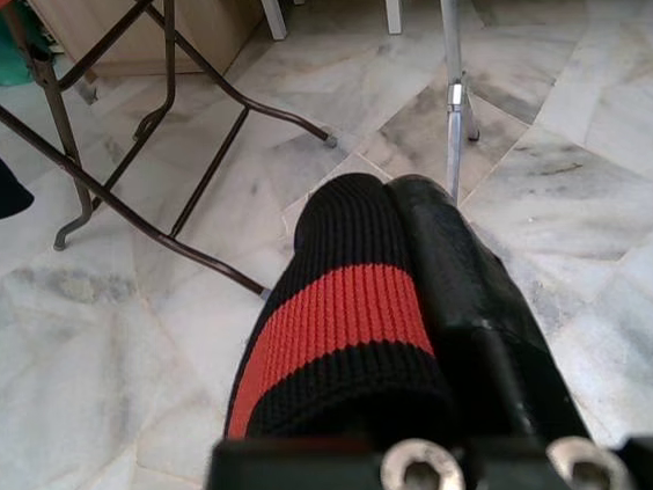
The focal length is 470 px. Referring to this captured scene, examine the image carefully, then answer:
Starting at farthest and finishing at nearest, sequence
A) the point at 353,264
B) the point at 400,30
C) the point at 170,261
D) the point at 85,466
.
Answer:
the point at 400,30 > the point at 170,261 > the point at 85,466 > the point at 353,264

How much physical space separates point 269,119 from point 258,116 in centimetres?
4.1

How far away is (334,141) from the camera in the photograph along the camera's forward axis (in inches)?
45.23

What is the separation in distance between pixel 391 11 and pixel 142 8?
74.7 cm

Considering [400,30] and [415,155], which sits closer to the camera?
[415,155]

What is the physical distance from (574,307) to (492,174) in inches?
13.21

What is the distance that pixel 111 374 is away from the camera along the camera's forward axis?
0.904m

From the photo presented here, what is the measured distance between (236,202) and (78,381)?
0.497 m

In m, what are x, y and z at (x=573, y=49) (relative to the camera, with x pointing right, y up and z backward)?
(0.643, 0.510, -1.190)

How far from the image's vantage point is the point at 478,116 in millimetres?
1115

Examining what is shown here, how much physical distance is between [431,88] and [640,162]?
20.33 inches

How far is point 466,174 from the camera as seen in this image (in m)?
1.013

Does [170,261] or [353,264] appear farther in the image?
[170,261]

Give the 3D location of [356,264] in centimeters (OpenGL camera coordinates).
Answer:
(0.4, -0.3, -7.0)

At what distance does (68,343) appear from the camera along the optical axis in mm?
967

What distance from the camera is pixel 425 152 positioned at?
3.520 feet

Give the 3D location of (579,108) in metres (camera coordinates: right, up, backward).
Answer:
(0.583, 0.316, -1.059)

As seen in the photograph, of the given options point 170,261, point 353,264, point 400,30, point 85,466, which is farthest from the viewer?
point 400,30

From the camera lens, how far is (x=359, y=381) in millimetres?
69

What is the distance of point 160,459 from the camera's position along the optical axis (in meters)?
0.789

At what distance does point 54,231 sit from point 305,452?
1.333 metres

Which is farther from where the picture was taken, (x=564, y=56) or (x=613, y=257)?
(x=564, y=56)

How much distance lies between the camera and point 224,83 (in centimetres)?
106.7
